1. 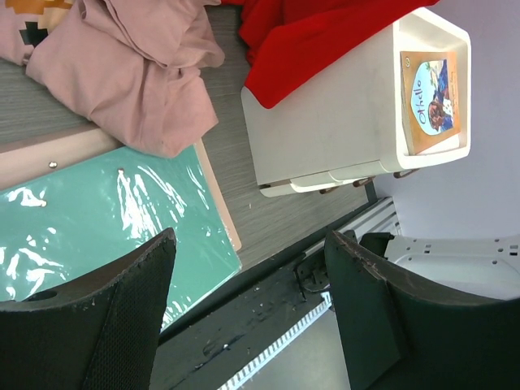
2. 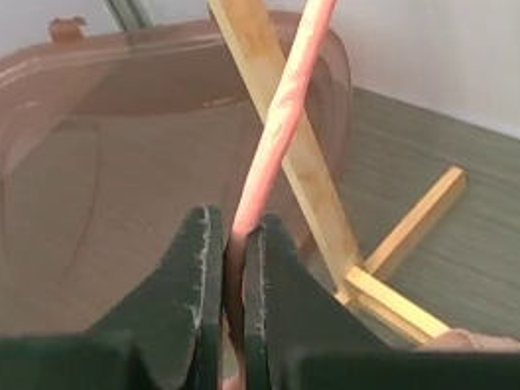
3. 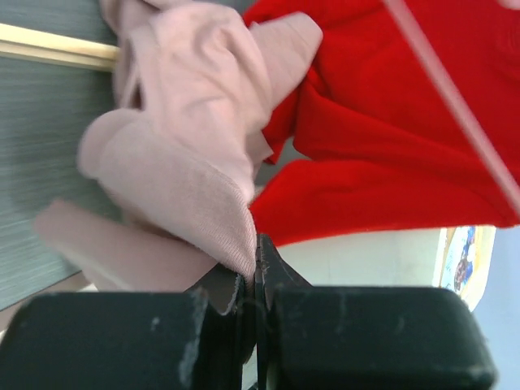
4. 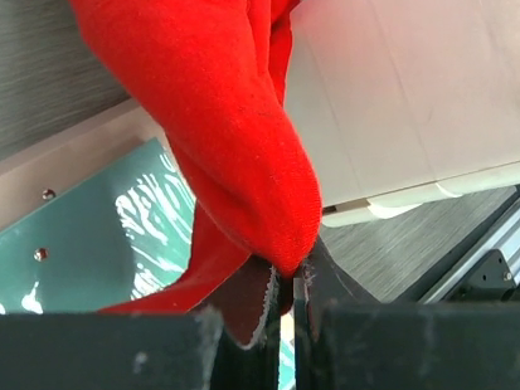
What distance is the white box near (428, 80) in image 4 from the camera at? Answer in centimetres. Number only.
31.8
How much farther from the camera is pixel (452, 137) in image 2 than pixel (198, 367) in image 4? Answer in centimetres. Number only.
65.9
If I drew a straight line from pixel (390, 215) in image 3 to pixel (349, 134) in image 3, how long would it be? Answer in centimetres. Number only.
10.9
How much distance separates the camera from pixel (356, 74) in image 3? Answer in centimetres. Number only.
40.0
